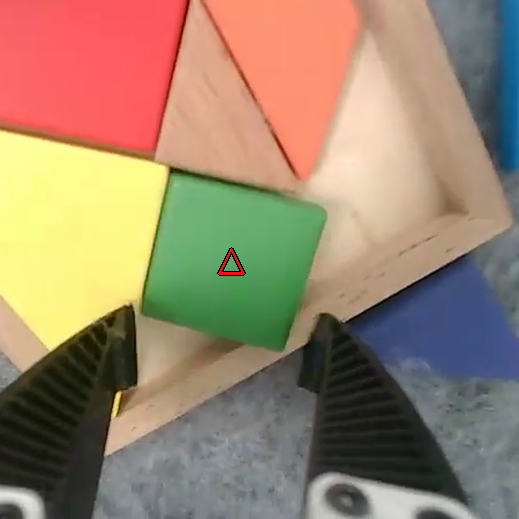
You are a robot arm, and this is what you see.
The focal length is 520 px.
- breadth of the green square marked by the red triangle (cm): 3.7
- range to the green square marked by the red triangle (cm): 12.3
